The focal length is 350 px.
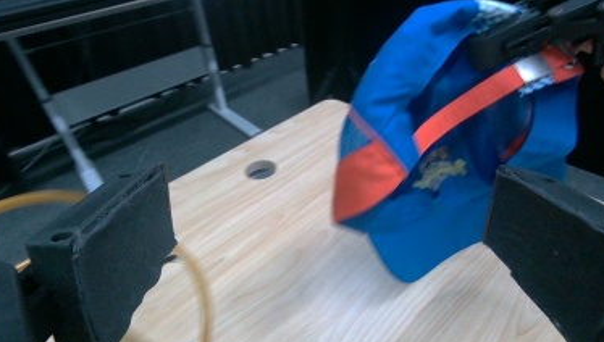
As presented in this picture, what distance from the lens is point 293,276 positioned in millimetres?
400

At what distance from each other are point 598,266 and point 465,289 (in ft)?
1.131

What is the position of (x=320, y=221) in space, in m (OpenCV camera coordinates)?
(0.024, 0.067, 0.463)

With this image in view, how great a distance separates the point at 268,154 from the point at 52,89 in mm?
1568

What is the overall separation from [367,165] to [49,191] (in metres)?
1.767

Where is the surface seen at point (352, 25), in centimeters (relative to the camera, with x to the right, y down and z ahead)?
(22.7, -65.5, 156.6)

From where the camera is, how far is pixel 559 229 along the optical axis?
0.238 ft

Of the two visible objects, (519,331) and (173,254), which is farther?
(173,254)

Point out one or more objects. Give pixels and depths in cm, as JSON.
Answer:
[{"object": "cap", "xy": [440, 158], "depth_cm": 25.8}]

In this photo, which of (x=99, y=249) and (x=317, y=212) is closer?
(x=99, y=249)

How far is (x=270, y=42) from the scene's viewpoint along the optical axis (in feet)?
8.500

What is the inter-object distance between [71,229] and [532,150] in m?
0.264

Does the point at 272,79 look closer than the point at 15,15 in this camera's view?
No

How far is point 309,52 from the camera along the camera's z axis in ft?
5.267

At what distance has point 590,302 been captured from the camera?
0.066 meters

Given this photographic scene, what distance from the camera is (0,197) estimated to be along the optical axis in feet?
4.993

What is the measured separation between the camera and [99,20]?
5.422 feet

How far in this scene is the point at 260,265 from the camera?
1.363 feet
